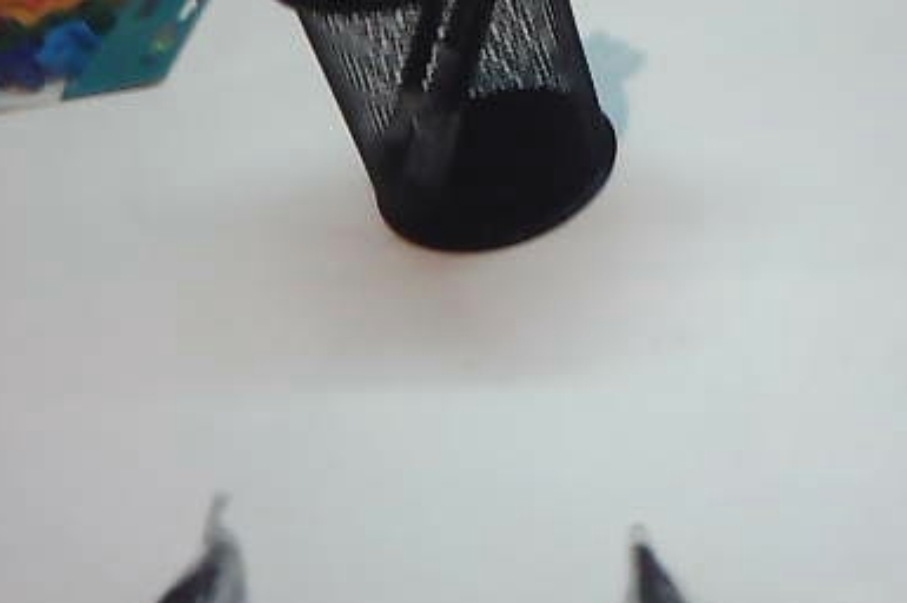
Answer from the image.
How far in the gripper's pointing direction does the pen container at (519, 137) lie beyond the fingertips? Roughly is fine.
21cm
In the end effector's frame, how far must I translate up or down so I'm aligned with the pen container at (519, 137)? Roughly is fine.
8cm down
